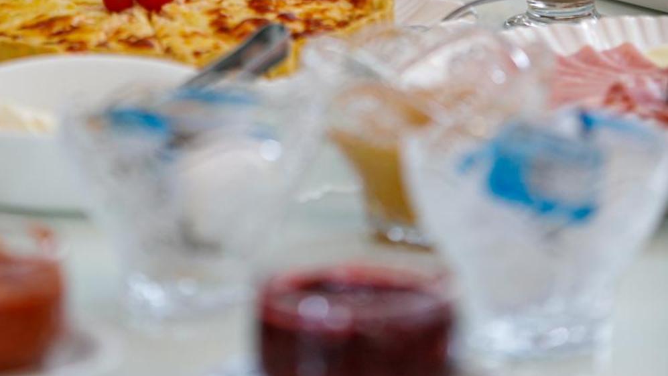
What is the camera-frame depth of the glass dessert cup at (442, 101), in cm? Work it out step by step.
Edges: (304, 66), (548, 66)
Physical size across the view ~ 19.9 cm
Size in the image = 548 - 304 = 244 px
Focal length ~ 3360 px
Distance = focal length * physical size / size in the image = 3360 * 19.9 / 244 = 274.0 cm
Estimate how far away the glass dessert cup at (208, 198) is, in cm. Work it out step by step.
Edges: (65, 137), (319, 137)
Physical size across the view ~ 18.7 cm
Size in the image = 319 - 65 = 254 px
Distance = focal length * physical size / size in the image = 3360 * 18.7 / 254 = 247.4 cm
